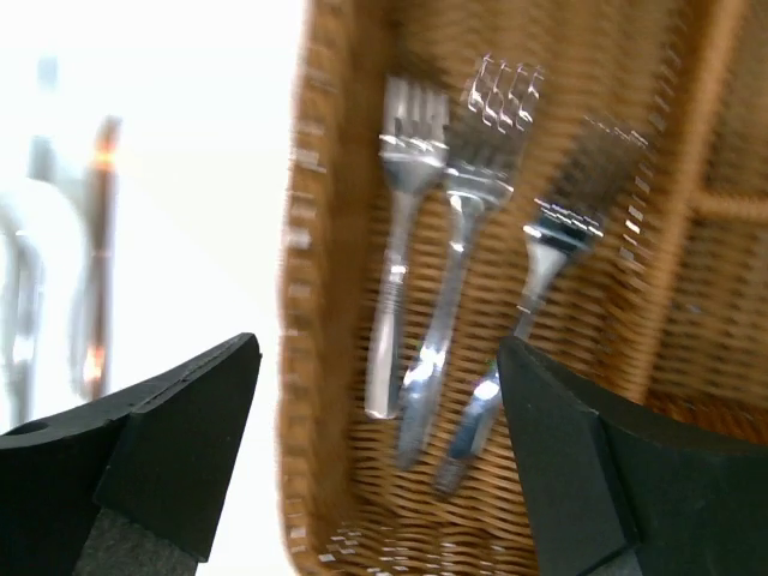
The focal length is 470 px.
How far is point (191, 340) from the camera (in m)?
0.259
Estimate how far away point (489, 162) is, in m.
0.199
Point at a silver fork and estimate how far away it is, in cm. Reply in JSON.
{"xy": [492, 132], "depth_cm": 19.6}
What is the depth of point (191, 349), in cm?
26.0
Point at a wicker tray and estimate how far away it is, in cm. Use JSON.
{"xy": [636, 323], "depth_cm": 15.6}
